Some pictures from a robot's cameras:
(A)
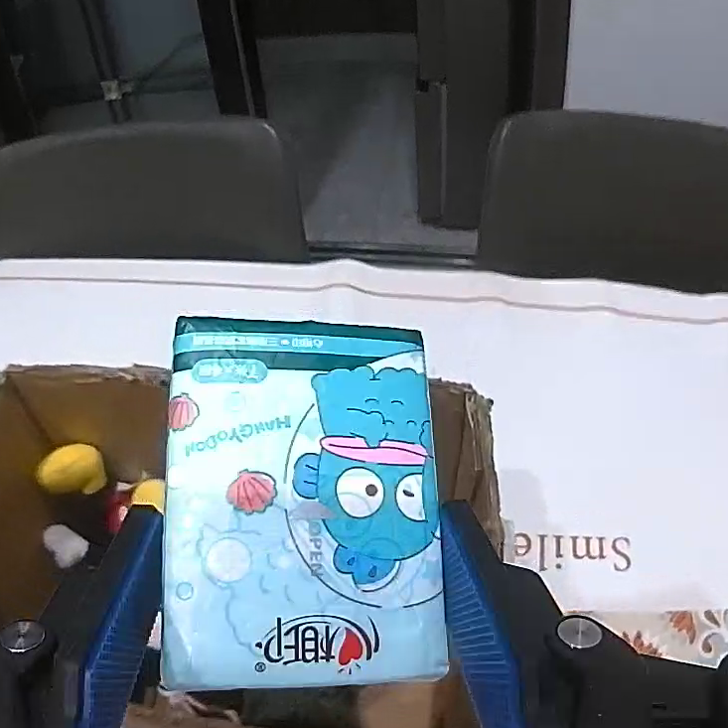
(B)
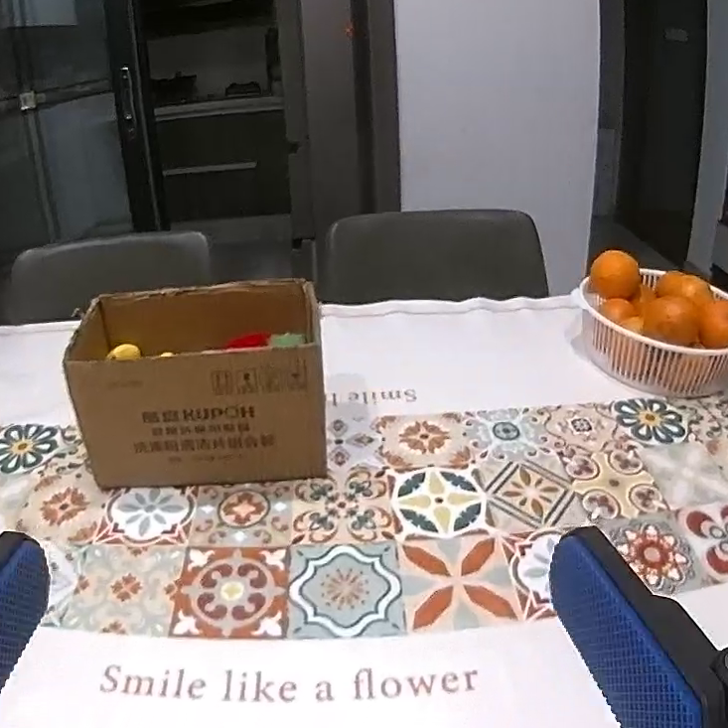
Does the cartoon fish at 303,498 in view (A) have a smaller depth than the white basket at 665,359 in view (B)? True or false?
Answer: True
